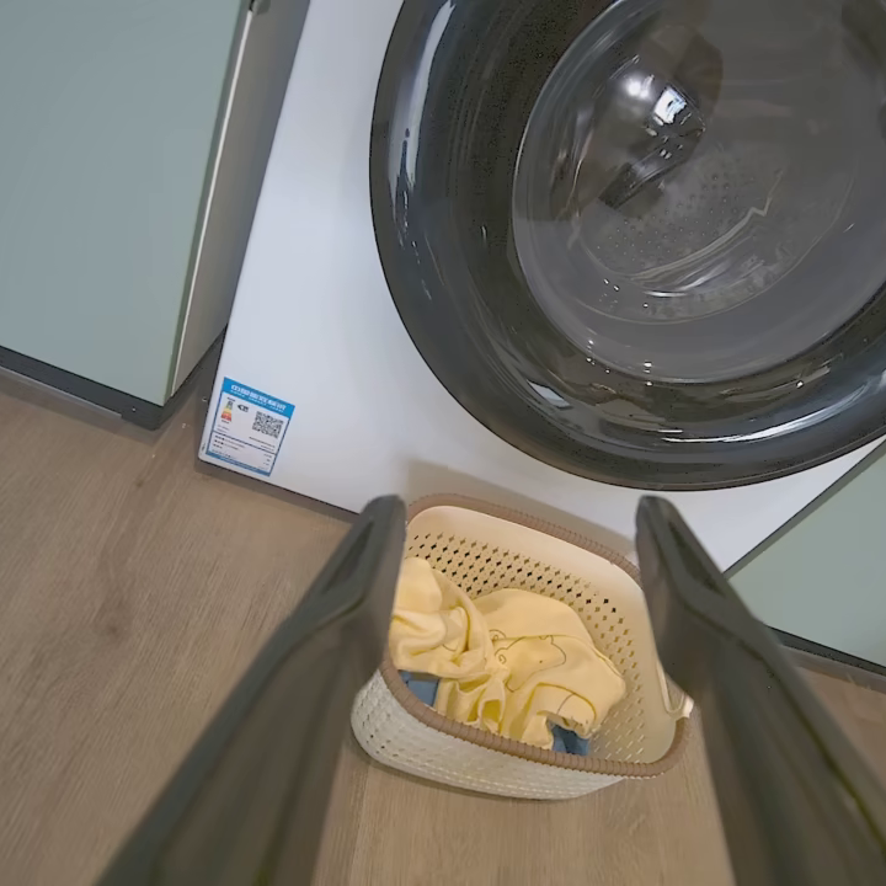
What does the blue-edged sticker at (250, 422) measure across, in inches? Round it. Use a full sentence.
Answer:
The width across the blue-edged sticker at (250, 422) works out to 3 in.
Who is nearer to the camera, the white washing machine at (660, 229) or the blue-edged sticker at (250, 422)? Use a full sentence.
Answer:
For the white washing machine at (660, 229) versus the blue-edged sticker at (250, 422), closer to the camera is the white washing machine.
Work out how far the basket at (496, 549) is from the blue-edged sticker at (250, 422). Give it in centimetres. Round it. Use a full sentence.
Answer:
From the basket at (496, 549) to the blue-edged sticker at (250, 422) it is 27 cm.
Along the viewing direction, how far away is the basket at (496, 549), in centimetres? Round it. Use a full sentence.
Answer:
Along the camera's viewing axis, the basket at (496, 549) is 63 cm out.
